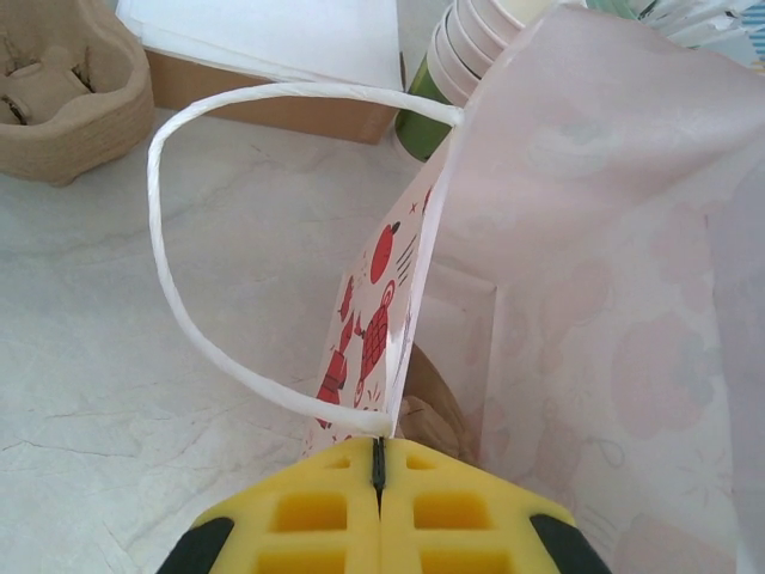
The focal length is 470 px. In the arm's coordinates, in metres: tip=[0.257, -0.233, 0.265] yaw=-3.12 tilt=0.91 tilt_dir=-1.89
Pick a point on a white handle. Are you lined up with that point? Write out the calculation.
White handle: at (365, 421)
Where the gripper would land if it went straight down: (227, 475)
Error right in the image ~ 0.001 m
Error up in the image ~ 0.009 m
Image right, in the arm's axes = (cos(yaw), sin(yaw)) = (cos(-3.12), sin(-3.12)) = (-1.000, -0.022)
Image up, in the arm's axes = (-sin(yaw), cos(yaw)) = (0.022, -1.000)
Move = error right * image right + error up * image up = 0.001 * (-1.000, -0.022) + 0.009 * (0.022, -1.000) = (-0.001, -0.009) m
Target = tip + move = (0.257, -0.233) + (-0.001, -0.009) = (0.256, -0.242) m
Distance to move = sqrt((-0.001)**2 + (-0.009)**2) = 0.009 m
Lined up (within 0.02 m)? 0.009 < 0.02, so yes
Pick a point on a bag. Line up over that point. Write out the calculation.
Bag: at (586, 305)
Where the gripper would land if it went straight down: (227, 475)
Error right in the image ~ 0.171 m
Error up in the image ~ 0.088 m
Image right, in the arm's axes = (cos(yaw), sin(yaw)) = (cos(-3.12), sin(-3.12)) = (-1.000, -0.022)
Image up, in the arm's axes = (-sin(yaw), cos(yaw)) = (0.022, -1.000)
Move = error right * image right + error up * image up = 0.171 * (-1.000, -0.022) + 0.088 * (0.022, -1.000) = (-0.169, -0.092) m
Target = tip + move = (0.257, -0.233) + (-0.169, -0.092) = (0.088, -0.325) m
Distance to move = sqrt((-0.169)**2 + (-0.092)**2) = 0.192 m
Lined up before the move (within 0.02 m)? 0.192 >= 0.02, so no
